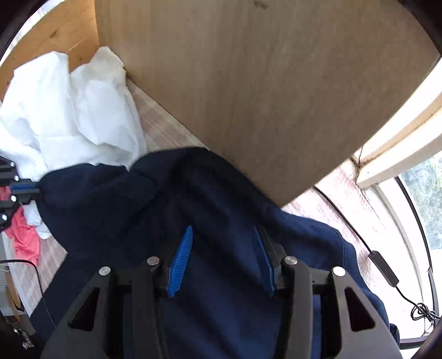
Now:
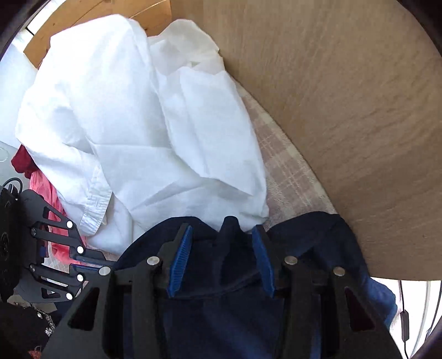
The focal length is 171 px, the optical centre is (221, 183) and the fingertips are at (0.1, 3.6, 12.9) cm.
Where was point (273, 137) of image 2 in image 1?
[155, 114]
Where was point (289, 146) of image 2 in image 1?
[168, 117]
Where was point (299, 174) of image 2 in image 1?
[177, 134]
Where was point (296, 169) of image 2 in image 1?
[174, 132]
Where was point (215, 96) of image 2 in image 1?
[103, 93]
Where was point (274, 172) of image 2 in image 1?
[155, 138]
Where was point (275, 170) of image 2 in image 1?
[156, 136]
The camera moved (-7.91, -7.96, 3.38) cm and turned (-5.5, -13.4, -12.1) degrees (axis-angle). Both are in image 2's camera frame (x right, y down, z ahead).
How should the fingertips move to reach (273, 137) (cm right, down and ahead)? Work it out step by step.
Match in image 1: (155, 114)
Lens distortion: too large to triangulate
Depth ~ 18.7 cm
Right of the camera ~ 6.0 cm
Down from the camera ~ -5.3 cm
Offset = (right, down, depth) - fingertips = (6.0, -5.3, 18.7) - (0.1, 3.6, 12.9) = (5.9, -8.9, 5.8) cm
Would the fingertips close on that exact spot? no
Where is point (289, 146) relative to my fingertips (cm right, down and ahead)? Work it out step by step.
Match in image 1: (168, 117)
Lens distortion: too large to triangulate
Depth ~ 18.3 cm
Right of the camera ~ 7.9 cm
Down from the camera ~ -4.3 cm
Offset = (right, down, depth) - fingertips = (7.9, -4.3, 18.3) - (0.1, 3.6, 12.9) = (7.8, -7.9, 5.4) cm
Would the fingertips close on that exact spot? no
